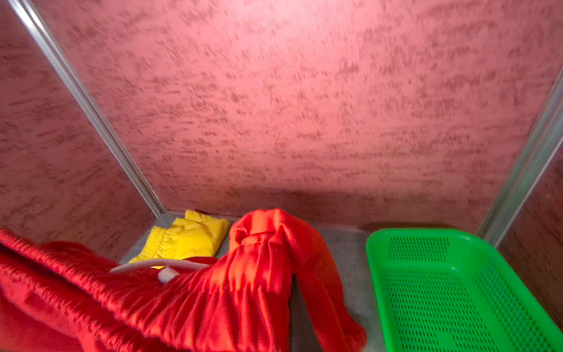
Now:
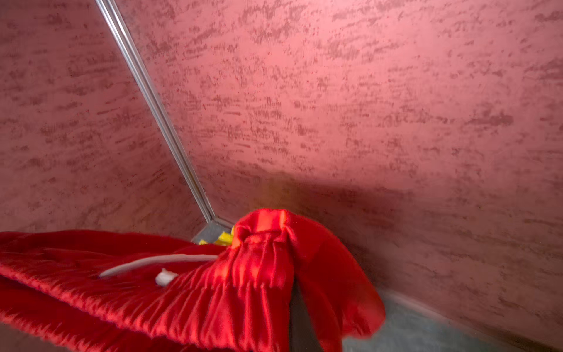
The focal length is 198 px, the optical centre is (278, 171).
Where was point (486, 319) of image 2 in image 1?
[381, 218]
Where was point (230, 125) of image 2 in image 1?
[170, 104]
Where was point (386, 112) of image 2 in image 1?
[291, 73]
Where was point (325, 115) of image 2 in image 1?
[250, 81]
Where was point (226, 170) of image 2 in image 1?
[171, 153]
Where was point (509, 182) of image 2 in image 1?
[366, 110]
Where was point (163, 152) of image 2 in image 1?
[97, 146]
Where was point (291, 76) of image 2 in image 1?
[220, 52]
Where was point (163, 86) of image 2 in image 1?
[91, 75]
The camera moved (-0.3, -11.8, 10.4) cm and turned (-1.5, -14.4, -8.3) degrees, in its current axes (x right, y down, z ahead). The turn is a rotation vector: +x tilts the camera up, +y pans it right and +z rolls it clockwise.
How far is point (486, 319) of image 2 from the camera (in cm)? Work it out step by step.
In image 1: (381, 218)
Lens distortion: small, but non-square pixels can throw off triangulation
Depth by eye ≈ 42.5 cm
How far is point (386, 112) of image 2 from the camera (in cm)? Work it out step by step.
In image 1: (291, 73)
Lens distortion: small, but non-square pixels can throw off triangulation
Depth by eye ≈ 31.7 cm
